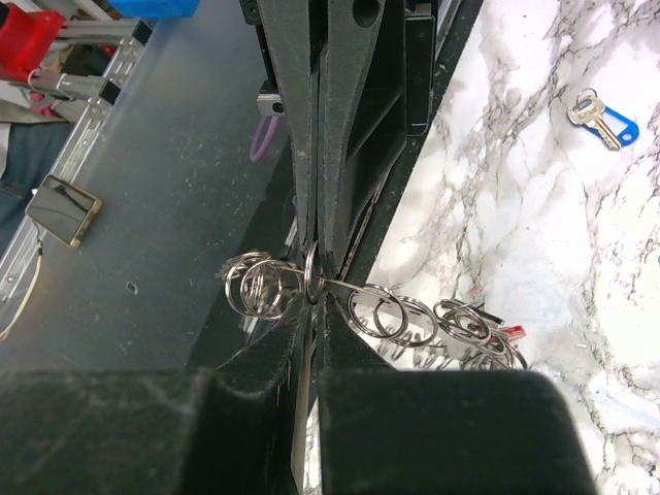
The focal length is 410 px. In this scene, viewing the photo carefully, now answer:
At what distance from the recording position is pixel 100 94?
2.105 ft

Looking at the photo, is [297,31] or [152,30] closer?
[297,31]

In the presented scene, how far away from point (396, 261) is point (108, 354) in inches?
14.29

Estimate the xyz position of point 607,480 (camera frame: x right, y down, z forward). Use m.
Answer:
(0.174, 0.145, 0.253)

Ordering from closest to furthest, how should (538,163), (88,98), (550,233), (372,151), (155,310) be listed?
(372,151) < (550,233) < (538,163) < (155,310) < (88,98)

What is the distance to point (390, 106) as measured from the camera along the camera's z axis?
0.507ft

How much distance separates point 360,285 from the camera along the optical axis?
37.1 cm

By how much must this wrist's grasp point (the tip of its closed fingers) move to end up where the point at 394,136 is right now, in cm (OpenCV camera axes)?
(3.2, -6.8, 2.3)

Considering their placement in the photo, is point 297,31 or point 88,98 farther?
point 88,98

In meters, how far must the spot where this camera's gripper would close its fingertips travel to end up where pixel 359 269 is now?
0.230

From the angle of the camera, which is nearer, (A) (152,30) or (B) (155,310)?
(B) (155,310)

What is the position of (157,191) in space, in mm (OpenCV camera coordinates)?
(-233, -78, 536)

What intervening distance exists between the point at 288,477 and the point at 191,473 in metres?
0.044

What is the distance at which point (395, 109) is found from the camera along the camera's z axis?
165 millimetres

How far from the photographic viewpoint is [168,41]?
644 mm

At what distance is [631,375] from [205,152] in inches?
19.18

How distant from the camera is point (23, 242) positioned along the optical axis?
0.636 meters

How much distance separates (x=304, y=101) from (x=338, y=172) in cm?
2.5

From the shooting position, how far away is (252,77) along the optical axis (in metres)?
0.524

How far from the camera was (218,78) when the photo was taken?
555mm

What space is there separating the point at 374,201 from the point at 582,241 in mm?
176

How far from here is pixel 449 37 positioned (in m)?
0.414

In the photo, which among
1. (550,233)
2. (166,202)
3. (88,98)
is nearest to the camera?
(550,233)

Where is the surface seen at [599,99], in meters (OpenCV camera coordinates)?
(0.218, -0.123, 0.327)

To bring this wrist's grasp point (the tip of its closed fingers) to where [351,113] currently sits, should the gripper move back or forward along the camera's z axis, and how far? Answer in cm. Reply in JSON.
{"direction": "back", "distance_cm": 2.3}

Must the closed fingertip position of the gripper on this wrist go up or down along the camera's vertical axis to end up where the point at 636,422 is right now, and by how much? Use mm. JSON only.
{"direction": "down", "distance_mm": 91}

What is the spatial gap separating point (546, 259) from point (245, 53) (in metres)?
0.459
